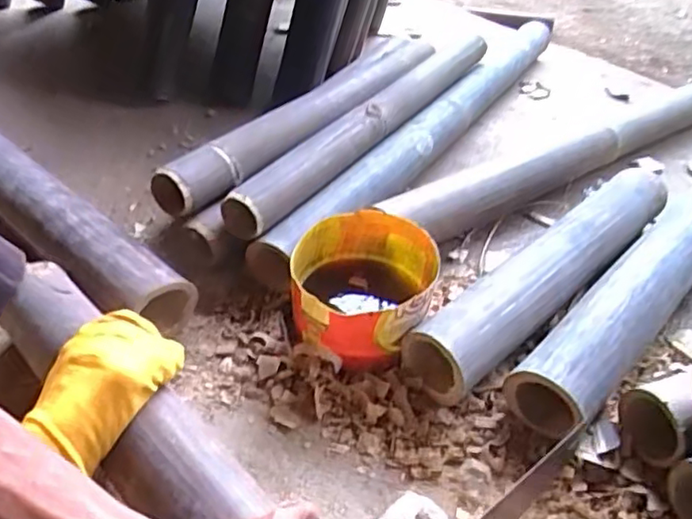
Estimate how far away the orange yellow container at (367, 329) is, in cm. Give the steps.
Edge pixels: (364, 209), (364, 369)
Real size ≈ 17.4 cm
Apparent size = 369 - 209 = 160 px
Focal length ≈ 620 px
Depth = focal length * real size / apparent size = 620 * 17.4 / 160 = 67.4 cm
